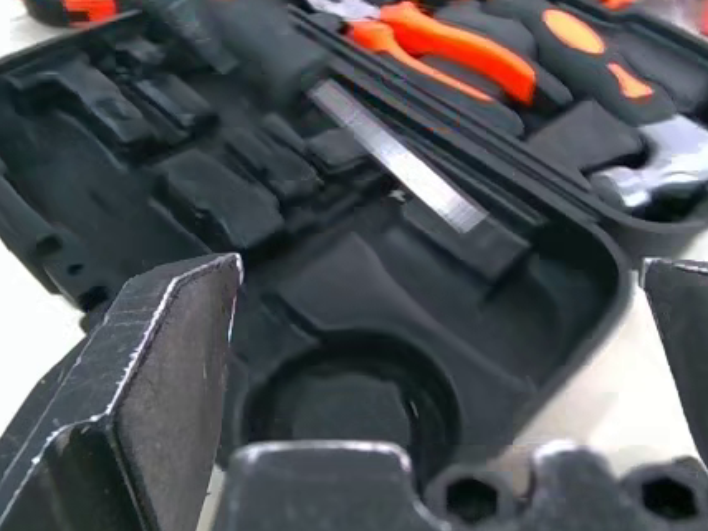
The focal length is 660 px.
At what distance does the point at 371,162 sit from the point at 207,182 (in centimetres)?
5.9

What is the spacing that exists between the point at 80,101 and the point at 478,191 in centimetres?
15.9

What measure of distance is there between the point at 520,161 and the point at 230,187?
10.5cm

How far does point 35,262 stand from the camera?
0.205m

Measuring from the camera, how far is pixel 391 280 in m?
0.208

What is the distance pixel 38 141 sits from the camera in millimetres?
259

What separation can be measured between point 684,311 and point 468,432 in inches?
3.73

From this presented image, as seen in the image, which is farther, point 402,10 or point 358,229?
point 402,10

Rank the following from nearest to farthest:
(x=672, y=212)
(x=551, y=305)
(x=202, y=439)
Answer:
(x=202, y=439)
(x=551, y=305)
(x=672, y=212)

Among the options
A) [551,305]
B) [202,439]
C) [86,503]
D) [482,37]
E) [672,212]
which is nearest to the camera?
[86,503]

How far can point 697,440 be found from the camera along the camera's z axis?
0.282ft

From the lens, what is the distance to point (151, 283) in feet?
0.262

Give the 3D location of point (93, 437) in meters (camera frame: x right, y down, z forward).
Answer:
(-0.023, 0.015, 0.060)

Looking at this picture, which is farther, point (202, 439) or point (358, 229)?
point (358, 229)

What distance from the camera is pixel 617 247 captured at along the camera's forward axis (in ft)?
0.696

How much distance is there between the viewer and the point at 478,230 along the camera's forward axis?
8.96 inches

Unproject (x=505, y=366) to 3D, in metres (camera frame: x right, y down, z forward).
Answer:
(0.044, 0.029, 0.188)

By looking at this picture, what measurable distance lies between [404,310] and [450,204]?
5.2cm

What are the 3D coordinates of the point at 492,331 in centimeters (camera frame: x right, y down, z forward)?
(4.3, 2.0, 20.0)

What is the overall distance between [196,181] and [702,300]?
18.5 cm

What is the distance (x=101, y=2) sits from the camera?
316mm

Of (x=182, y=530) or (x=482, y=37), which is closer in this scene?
(x=182, y=530)

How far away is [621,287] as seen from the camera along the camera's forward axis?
0.203 m
